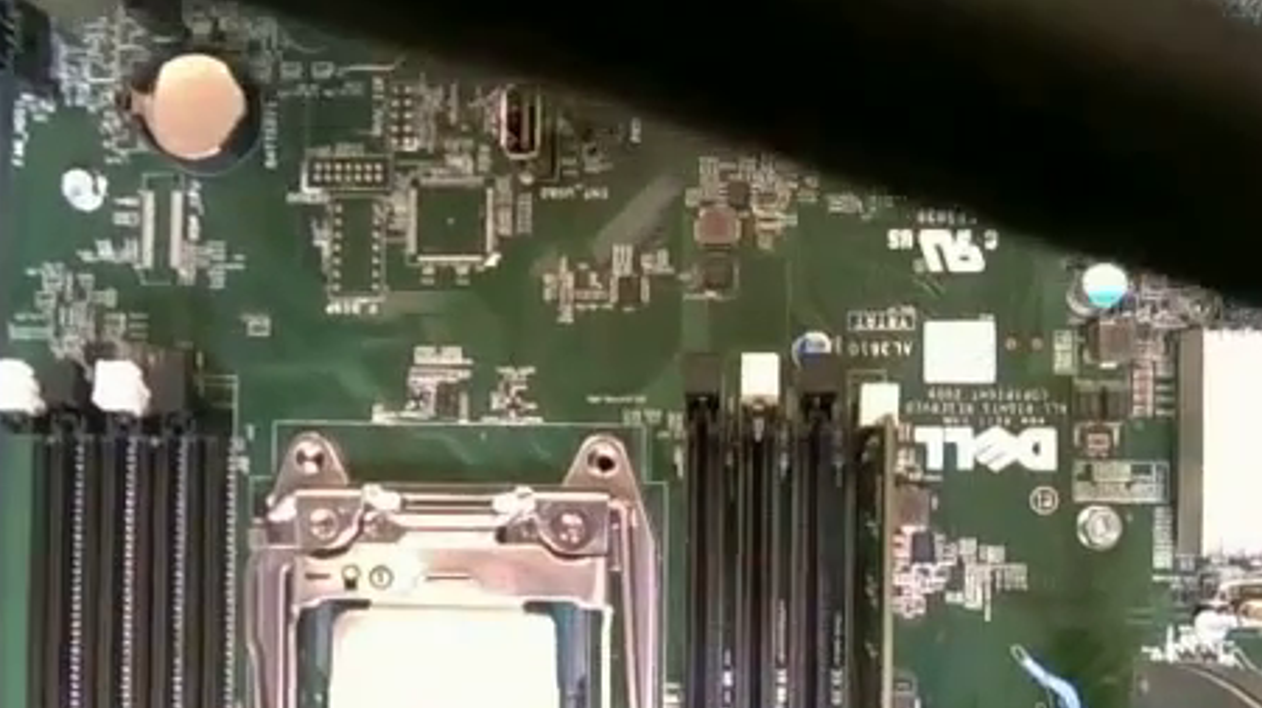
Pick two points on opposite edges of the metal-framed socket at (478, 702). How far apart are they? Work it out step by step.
Physical size: about 7.8 cm
Edges: (244, 702), (658, 702)
Apparent size = 658 - 244 = 414 px
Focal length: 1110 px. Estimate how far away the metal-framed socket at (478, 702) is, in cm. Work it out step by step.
Distance = focal length * physical size / apparent size = 1110 * 7.8 / 414 = 20.9 cm
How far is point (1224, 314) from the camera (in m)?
0.202
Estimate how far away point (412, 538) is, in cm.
20.3
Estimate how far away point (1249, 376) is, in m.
0.199
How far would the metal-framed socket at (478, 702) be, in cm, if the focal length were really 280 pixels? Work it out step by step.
Distance = focal length * physical size / apparent size = 280 * 7.8 / 414 = 5.3 cm
